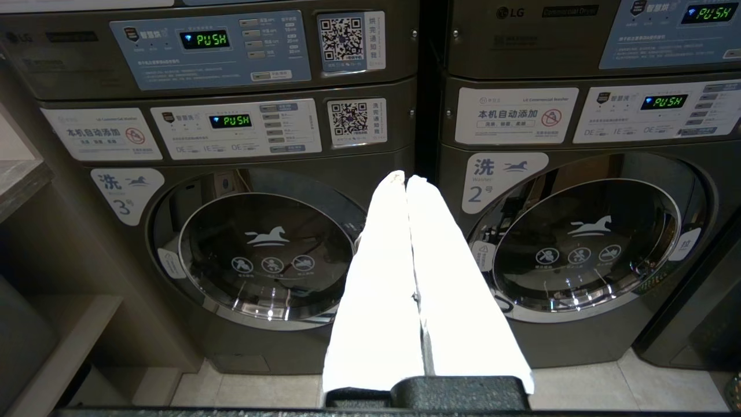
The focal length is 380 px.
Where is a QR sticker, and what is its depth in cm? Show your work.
Position in the image: (340, 29)
Endpoints: (321, 40), (362, 38)
Size in the image = sqrt((362 - 321)^2 + (40 - 38)^2) = 41 px
True size: about 6.2 cm
Distance from the camera = focal length * true size / size in the image = 380 * 6.2 / 41 = 57.5 cm
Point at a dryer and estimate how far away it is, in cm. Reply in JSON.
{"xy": [235, 131], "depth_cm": 66.5}
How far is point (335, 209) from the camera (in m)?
0.803
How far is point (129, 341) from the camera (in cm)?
117.7
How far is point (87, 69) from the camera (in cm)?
60.0
